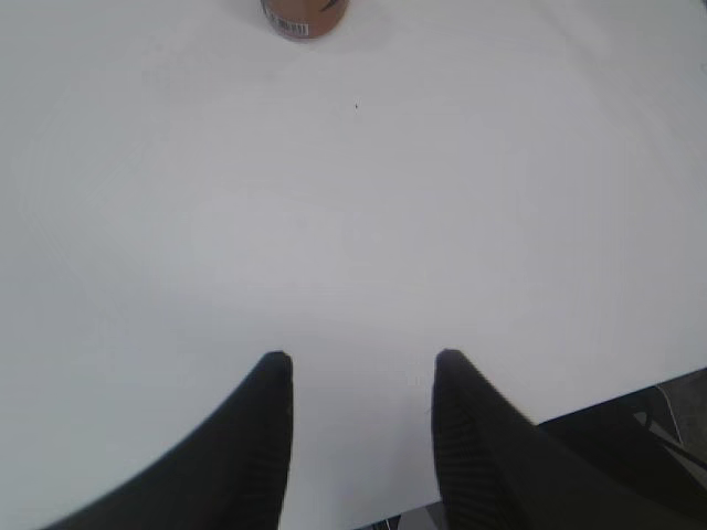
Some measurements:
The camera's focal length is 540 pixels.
The coffee bottle is located 10.5 in from the end effector's fingertips.
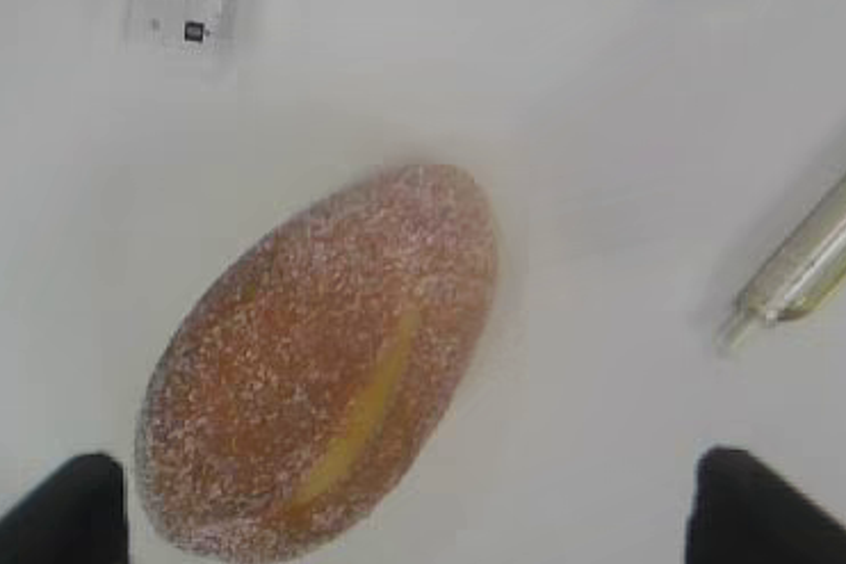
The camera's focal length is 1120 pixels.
The bread is located 4.7 in from the end effector's fingertips.
